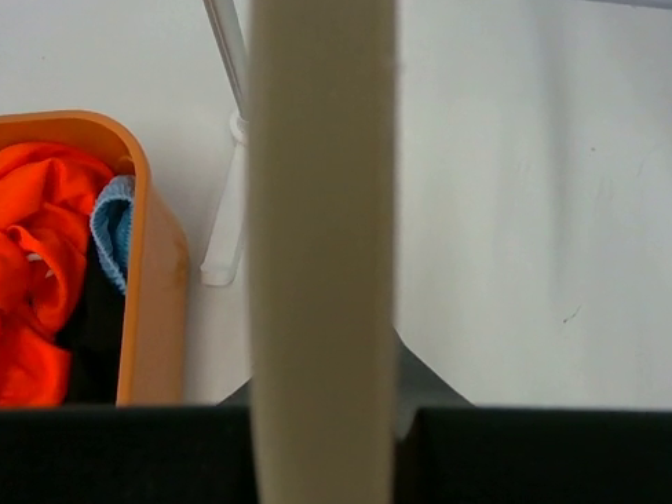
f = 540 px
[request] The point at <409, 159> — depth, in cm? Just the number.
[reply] 58.9
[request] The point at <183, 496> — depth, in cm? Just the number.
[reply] 3.2
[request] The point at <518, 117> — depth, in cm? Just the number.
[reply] 59.5
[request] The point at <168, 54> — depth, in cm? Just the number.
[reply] 66.8
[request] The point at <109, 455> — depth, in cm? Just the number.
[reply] 3.3
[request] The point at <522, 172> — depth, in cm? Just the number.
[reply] 57.1
